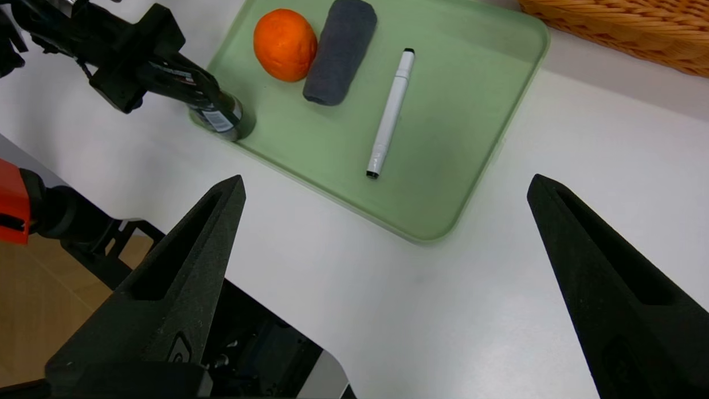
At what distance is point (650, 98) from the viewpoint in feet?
1.16

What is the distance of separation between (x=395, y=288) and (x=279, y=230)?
148 mm

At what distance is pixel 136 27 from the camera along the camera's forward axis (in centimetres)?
36.4

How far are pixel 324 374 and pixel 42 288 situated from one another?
1.66 metres

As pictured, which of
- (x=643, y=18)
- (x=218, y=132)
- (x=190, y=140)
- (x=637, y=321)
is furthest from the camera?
(x=190, y=140)

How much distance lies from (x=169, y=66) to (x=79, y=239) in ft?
1.29

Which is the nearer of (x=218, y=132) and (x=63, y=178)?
(x=218, y=132)

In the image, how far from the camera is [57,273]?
1527mm

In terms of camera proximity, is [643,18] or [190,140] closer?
[643,18]

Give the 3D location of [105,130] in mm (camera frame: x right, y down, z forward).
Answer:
(-366, -100, 541)

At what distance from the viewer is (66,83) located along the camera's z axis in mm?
585

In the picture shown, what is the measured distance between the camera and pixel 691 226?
32.4 cm

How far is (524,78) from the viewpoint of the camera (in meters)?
0.39

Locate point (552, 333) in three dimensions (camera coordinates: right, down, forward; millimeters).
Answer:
(179, 122, 335)

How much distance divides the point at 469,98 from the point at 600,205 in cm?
16.5

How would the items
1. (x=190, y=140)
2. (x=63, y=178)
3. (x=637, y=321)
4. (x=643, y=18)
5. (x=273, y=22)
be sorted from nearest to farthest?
(x=637, y=321) < (x=643, y=18) < (x=273, y=22) < (x=190, y=140) < (x=63, y=178)

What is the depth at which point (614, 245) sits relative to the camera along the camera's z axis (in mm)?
85

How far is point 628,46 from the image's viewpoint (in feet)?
1.16

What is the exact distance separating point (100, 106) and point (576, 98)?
63.3 centimetres

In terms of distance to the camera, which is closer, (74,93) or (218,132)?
(218,132)

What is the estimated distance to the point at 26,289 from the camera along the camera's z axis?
1553mm

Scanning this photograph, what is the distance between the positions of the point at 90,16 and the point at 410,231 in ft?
1.23

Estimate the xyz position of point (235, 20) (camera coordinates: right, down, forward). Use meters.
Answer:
(-0.161, -0.244, 0.505)
